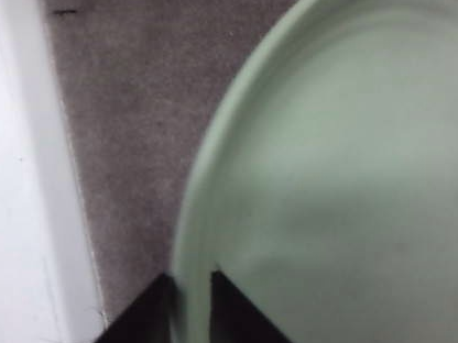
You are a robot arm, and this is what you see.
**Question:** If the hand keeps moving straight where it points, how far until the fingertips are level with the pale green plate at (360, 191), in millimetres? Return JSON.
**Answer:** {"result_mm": 36}

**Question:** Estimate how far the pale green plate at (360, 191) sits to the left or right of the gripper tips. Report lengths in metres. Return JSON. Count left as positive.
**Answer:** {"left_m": -0.052}

